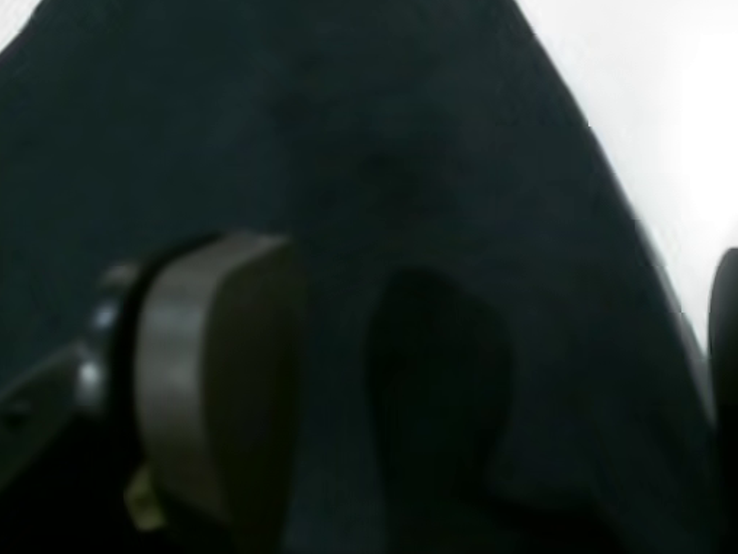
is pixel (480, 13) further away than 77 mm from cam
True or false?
True

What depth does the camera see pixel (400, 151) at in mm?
Around 129 mm

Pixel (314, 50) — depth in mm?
Around 138 mm

